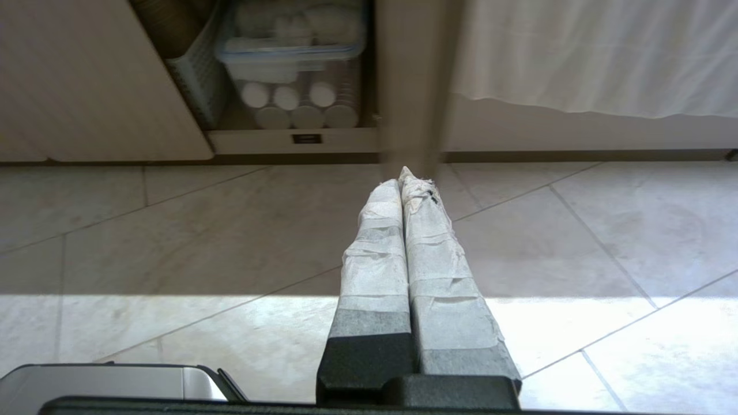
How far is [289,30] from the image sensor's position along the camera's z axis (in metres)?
0.792

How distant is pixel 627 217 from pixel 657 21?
417mm

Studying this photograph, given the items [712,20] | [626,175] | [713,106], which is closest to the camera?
[712,20]

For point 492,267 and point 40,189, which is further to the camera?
point 40,189

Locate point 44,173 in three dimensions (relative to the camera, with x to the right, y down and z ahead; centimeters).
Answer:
(-86.9, -9.5, 97.9)

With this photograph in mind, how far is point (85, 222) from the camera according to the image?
88.9 cm

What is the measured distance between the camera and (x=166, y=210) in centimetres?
89.9

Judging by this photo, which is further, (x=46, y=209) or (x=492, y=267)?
(x=46, y=209)

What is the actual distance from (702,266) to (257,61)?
1.013m

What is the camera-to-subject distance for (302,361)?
0.689 m

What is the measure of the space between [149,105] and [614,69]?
3.038ft

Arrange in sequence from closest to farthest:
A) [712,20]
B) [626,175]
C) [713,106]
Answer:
[712,20], [713,106], [626,175]

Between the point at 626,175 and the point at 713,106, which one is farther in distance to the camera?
the point at 626,175

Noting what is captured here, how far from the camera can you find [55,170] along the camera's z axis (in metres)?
0.982

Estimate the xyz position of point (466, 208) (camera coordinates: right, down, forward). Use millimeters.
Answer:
(224, -1, 870)

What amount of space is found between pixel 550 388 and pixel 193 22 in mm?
1021

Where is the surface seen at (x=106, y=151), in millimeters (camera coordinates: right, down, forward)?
(-645, -141, 900)

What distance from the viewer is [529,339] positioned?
697mm

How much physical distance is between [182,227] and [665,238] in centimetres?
109.4

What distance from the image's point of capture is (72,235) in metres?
0.869

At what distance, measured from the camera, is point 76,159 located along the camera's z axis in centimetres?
92.9

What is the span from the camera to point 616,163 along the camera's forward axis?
92.7cm

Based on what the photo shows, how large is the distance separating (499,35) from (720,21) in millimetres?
359
